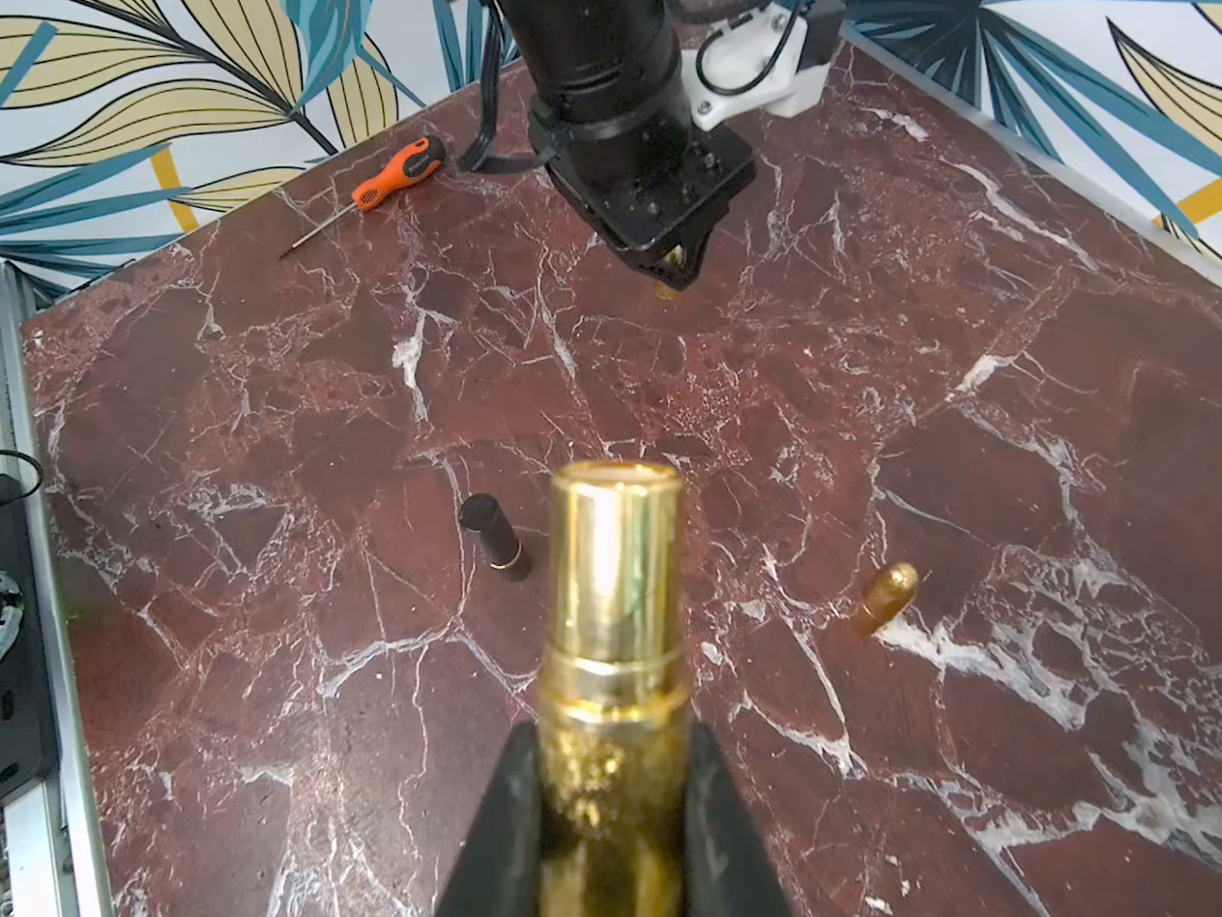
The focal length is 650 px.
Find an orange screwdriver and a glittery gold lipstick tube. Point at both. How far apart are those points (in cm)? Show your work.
Orange screwdriver: at (417, 162), depth ≈ 53.3 cm
Glittery gold lipstick tube: at (616, 677), depth ≈ 7.4 cm
Offset in the image plane ≈ 25.3 cm
Depth offset = 53.3 - 7.4 = 45.9 cm
Distance = sqrt(offset in the image plane^2 + depth offset^2) = sqrt(25.3^2 + 45.9^2) = 52.4 cm
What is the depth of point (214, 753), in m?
0.350
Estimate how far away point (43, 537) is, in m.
0.424
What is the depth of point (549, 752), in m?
0.076
